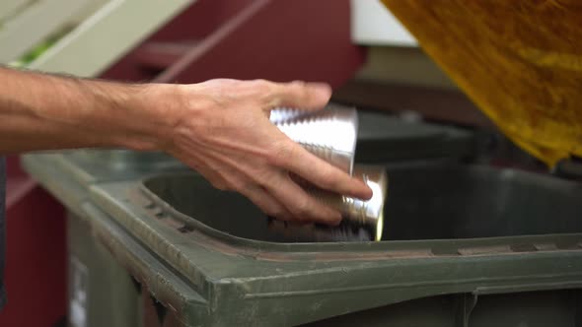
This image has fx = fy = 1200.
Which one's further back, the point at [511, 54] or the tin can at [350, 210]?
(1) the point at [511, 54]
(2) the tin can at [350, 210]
1
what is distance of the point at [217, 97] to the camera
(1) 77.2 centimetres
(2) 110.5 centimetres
2
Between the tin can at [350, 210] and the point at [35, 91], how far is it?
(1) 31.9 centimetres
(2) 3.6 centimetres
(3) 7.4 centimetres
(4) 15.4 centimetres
1
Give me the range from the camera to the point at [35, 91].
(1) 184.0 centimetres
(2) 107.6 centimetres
2
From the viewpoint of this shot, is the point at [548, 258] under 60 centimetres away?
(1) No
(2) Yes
1
